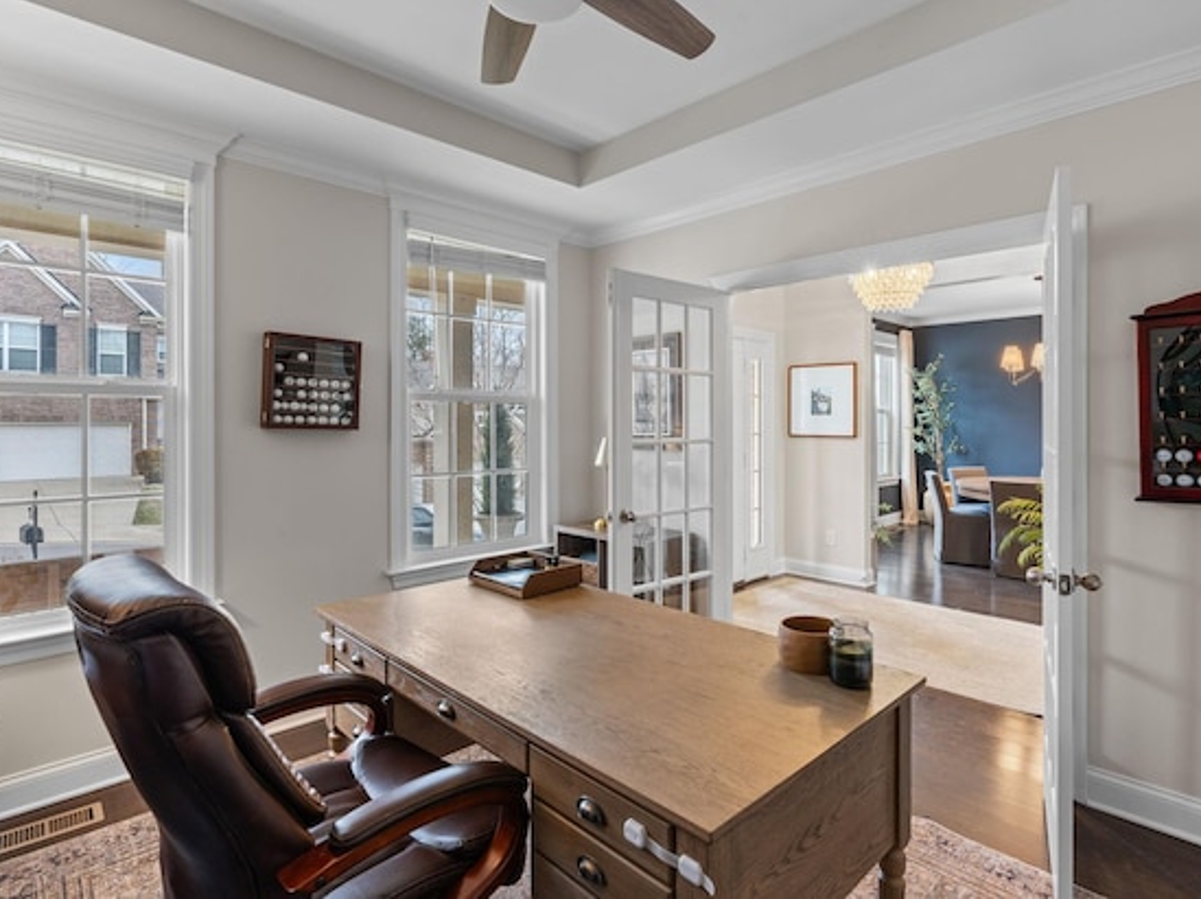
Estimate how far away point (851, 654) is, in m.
1.437
